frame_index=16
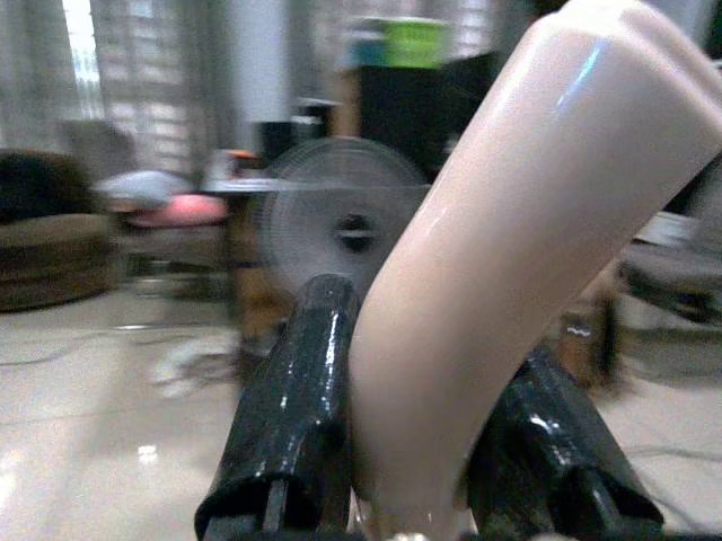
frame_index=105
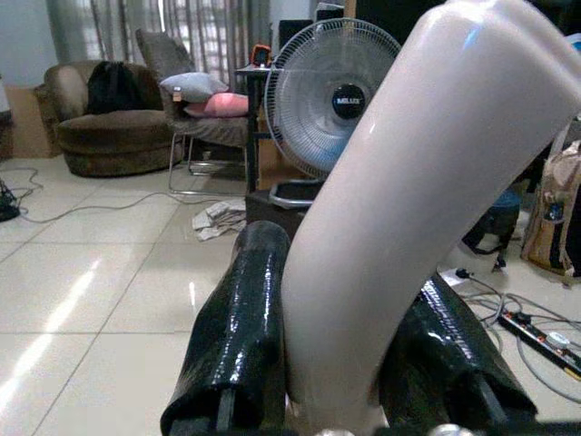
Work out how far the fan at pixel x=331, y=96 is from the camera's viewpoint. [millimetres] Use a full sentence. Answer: The fan at pixel x=331, y=96 appears at a camera distance of 969 mm.
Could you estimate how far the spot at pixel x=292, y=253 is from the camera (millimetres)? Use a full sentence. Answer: The camera sees the spot at pixel x=292, y=253 at a depth of 66 mm.
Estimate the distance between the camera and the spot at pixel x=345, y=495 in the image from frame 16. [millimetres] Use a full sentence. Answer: The z-distance from the camera to the spot at pixel x=345, y=495 in the image from frame 16 is 60 mm.
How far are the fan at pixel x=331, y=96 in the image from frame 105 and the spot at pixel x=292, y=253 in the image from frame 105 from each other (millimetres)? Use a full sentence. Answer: Measured in 3D, the distance from the fan at pixel x=331, y=96 in the image from frame 105 to the spot at pixel x=292, y=253 in the image from frame 105 is 964 mm.
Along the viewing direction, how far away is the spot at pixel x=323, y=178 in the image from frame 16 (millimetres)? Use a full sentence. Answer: The camera depth at the spot at pixel x=323, y=178 in the image from frame 16 is 986 mm.
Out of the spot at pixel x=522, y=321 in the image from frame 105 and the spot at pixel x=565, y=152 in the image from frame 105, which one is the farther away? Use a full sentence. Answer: Between the spot at pixel x=522, y=321 in the image from frame 105 and the spot at pixel x=565, y=152 in the image from frame 105, the more distant from the lens is the spot at pixel x=565, y=152 in the image from frame 105.
